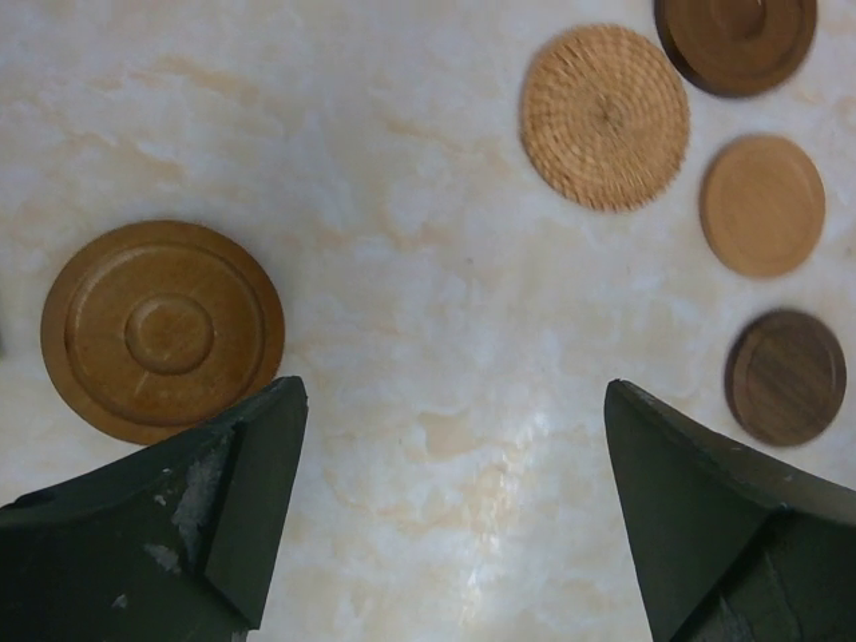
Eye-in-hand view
For the tan coaster at (x=761, y=187) and the ringed brown coaster at (x=163, y=313), which is closer to the gripper's fingertips?
The ringed brown coaster.
Moving the ringed brown coaster at (x=163, y=313) toward the dark brown coaster at (x=785, y=371): is that a move to the left or to the right in this view?
Right.
The tan coaster at (x=761, y=187) is the goal: which vertical direction on screen gets the dark brown coaster at (x=785, y=371) there?
Up.
